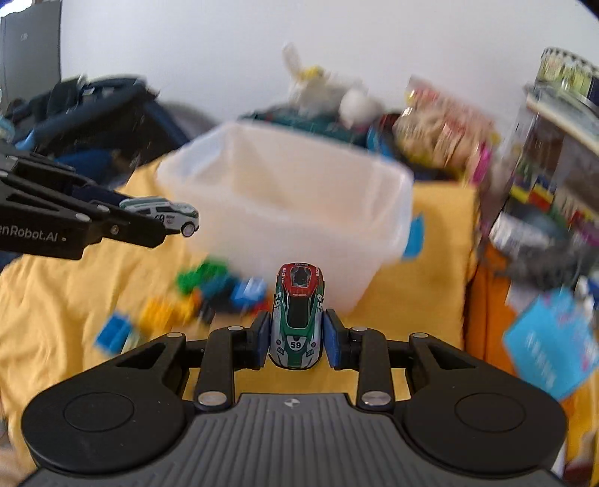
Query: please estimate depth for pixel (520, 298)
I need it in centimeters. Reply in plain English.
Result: Seen from the camera, pixel (520, 298) lies at a depth of 25.8 centimeters.
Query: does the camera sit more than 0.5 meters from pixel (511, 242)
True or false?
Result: False.
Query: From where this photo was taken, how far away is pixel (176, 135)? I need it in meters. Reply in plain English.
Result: Pixel (176, 135) sits 0.768 meters from the camera.
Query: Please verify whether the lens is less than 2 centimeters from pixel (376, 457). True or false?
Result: False.
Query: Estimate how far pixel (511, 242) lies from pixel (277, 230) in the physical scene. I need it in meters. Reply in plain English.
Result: The estimated distance from pixel (511, 242) to pixel (277, 230) is 0.319 meters.
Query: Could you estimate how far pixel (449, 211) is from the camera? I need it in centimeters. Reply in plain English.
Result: Pixel (449, 211) appears at a camera distance of 40.9 centimeters.
